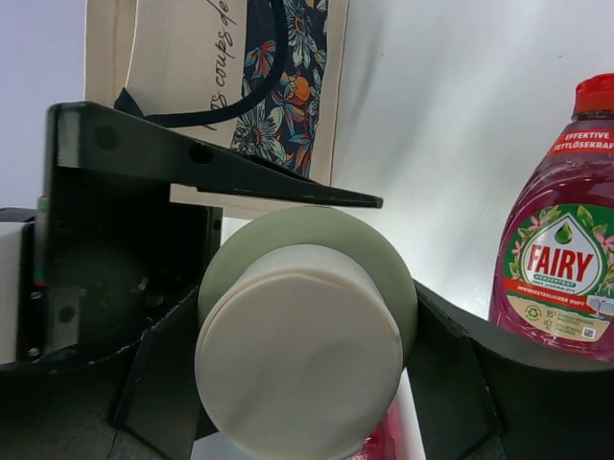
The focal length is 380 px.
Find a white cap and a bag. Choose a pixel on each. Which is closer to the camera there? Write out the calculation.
White cap: pixel (299, 363), depth ~ 7.9 cm
Bag: pixel (186, 57), depth ~ 31.7 cm
Depths: 7.9 < 31.7
Closer to the camera: white cap
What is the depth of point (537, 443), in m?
0.06
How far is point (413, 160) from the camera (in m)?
0.38
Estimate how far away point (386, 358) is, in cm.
7.8
